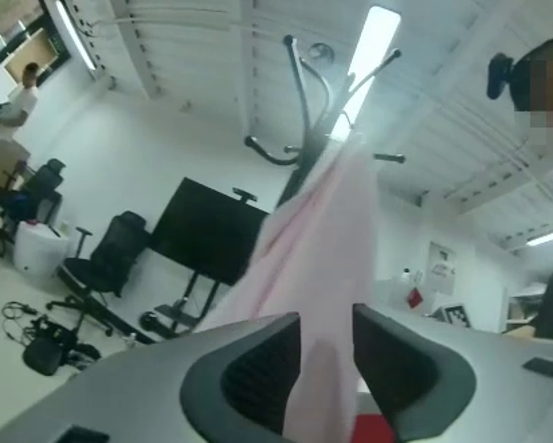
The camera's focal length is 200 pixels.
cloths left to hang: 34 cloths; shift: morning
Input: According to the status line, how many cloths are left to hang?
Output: 34 cloths
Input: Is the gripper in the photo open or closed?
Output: It is open.
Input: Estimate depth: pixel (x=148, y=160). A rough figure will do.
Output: 2.4 m
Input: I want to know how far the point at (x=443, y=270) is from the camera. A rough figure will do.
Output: 1.9 m
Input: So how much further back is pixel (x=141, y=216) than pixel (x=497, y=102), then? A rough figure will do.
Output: 1.3 m
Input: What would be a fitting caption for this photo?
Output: A pink cloth hangs from a dark coat rack in a bright white workspace, seen past a robot gripper.
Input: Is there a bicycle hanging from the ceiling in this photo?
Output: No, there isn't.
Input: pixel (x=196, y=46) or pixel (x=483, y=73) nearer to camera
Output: pixel (x=483, y=73)
